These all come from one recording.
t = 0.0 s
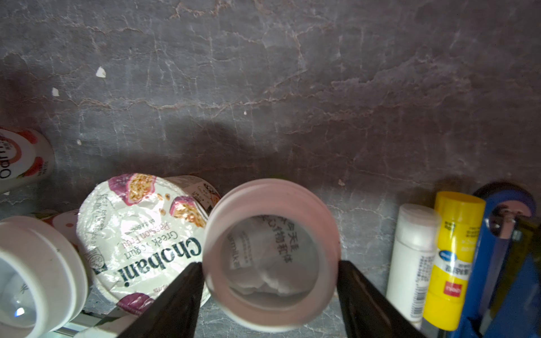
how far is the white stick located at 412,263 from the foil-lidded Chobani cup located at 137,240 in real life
7.6 in
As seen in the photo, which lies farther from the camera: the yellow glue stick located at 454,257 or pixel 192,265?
the yellow glue stick located at 454,257
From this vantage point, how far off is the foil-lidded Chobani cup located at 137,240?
4.8 in
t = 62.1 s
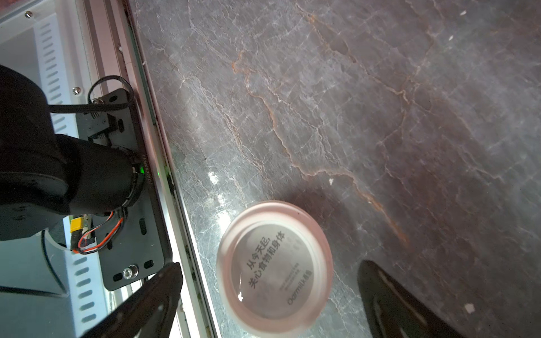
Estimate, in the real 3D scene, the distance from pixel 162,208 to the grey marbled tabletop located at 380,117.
9.6 in
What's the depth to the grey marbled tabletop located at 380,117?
7.4 in
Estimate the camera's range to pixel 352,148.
7.4 in
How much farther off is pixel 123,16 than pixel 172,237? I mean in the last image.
2.2 in
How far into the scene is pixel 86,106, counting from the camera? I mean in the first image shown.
6.6 in
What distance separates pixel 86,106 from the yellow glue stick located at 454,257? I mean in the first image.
12.3 in
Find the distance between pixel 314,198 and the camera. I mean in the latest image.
7.3 in
